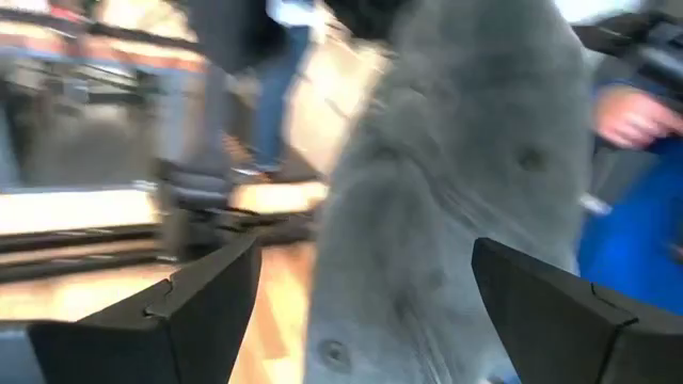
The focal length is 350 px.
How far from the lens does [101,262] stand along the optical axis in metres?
0.49

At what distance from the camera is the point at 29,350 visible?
1.34 inches

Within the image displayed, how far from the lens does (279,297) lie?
0.54 m

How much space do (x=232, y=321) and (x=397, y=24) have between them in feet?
0.43

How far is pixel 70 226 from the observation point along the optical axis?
53.0cm

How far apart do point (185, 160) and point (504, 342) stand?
0.47 metres

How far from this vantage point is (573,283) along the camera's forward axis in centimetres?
7.6

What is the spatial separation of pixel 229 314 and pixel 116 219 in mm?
602

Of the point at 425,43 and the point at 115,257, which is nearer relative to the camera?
the point at 425,43

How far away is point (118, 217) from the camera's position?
577 mm

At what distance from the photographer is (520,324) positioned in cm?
8.4

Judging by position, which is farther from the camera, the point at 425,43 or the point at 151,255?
the point at 151,255

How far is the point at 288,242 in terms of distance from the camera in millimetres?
645

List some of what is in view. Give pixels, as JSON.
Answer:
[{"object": "hat", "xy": [459, 192]}]

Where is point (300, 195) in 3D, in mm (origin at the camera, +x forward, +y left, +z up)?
(782, 99, -2)

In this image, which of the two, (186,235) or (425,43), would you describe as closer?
(425,43)

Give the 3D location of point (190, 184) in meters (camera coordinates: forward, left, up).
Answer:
(0.480, 0.214, 0.015)

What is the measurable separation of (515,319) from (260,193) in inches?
27.42
